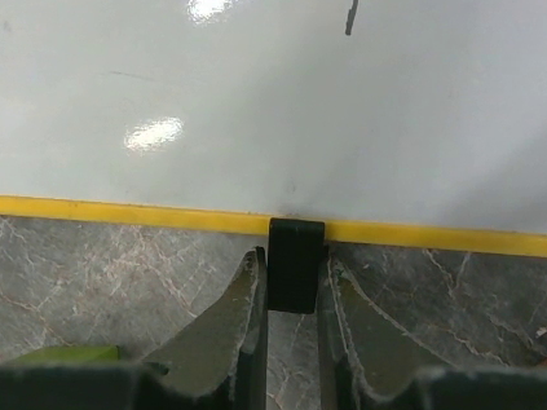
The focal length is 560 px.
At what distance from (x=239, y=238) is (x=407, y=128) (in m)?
0.058

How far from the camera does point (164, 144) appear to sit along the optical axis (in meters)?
0.156

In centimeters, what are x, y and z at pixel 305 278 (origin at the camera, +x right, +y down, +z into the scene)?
(0.9, 1.9, 14.3)

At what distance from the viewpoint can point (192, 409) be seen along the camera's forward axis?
45 mm

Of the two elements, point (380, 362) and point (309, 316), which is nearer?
point (380, 362)

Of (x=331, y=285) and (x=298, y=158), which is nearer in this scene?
(x=331, y=285)

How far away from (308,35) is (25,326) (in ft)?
0.405

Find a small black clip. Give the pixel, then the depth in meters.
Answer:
(295, 248), 0.141 meters

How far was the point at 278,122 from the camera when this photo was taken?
0.151m

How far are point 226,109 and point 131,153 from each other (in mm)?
30

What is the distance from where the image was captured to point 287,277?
0.143 metres

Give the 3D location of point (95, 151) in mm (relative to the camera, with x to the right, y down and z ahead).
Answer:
(-50, -15, 159)

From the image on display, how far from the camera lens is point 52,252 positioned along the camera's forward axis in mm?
177

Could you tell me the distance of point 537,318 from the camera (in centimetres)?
15.4

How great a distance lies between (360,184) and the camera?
0.498 ft

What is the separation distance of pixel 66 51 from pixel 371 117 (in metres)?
0.085

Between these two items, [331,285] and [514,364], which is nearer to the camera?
[331,285]

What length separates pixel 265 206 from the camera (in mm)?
157
